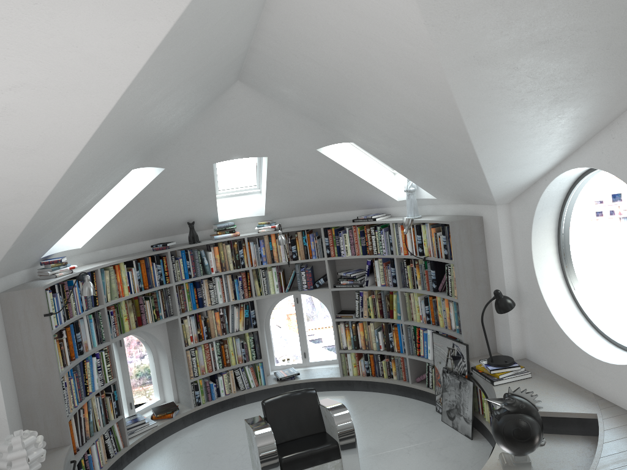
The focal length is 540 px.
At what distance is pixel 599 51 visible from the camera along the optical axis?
2.73 meters

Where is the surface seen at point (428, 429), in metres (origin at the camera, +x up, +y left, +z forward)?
(-2.11, -1.15, 5.42)

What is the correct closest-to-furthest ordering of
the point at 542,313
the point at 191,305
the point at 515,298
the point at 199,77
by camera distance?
the point at 199,77, the point at 542,313, the point at 515,298, the point at 191,305

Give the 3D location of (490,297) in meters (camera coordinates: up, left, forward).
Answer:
(-0.77, -1.74, 5.32)

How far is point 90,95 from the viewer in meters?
2.21

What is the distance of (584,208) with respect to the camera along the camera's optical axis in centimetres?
2952

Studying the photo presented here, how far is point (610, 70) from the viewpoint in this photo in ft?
9.65

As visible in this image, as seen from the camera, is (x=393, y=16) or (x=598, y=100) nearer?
(x=393, y=16)

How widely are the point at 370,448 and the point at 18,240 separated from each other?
3.63 meters

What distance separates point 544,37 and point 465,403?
3787 millimetres

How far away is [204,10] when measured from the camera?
204cm

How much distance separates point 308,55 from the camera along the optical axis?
3224mm

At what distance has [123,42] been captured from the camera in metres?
1.96

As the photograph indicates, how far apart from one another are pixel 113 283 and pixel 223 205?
165 cm

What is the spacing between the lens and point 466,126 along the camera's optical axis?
324 centimetres

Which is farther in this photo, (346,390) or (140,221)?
(346,390)

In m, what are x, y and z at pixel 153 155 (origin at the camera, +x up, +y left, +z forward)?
(0.56, 1.40, 4.74)

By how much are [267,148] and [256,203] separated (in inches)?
52.6

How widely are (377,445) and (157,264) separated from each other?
3040 millimetres

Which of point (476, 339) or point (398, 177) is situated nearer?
point (476, 339)

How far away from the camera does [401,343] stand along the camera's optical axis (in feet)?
20.4

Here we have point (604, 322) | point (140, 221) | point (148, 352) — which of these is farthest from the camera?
point (604, 322)

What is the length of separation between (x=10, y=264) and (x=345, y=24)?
10.8ft
